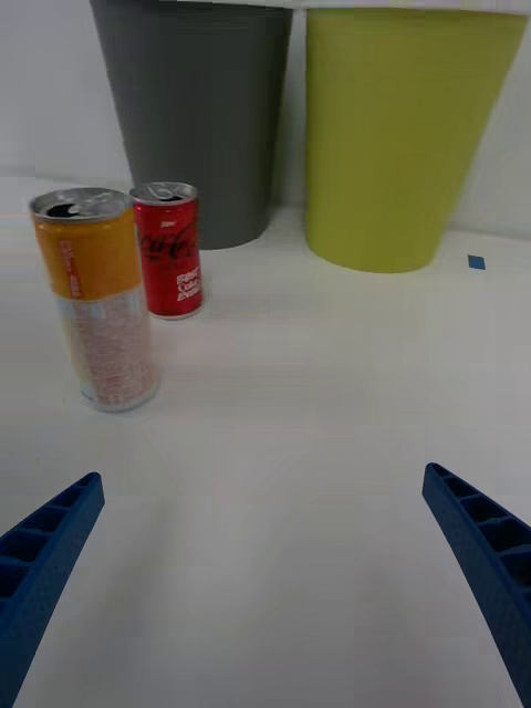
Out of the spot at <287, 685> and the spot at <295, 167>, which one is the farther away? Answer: the spot at <295, 167>
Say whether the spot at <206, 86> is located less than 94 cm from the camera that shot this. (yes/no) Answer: yes
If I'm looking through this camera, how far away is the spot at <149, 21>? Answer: 36.5 cm
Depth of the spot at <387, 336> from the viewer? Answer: 37.7 cm
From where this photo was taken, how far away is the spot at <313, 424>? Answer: 29.0 cm
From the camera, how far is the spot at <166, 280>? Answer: 35.7 cm
